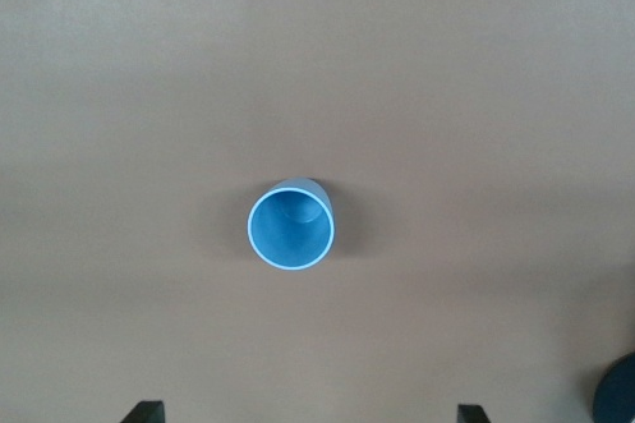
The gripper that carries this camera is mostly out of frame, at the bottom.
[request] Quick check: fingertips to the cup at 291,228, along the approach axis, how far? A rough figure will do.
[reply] around 39 centimetres
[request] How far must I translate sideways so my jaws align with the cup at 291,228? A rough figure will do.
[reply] left: 5 centimetres
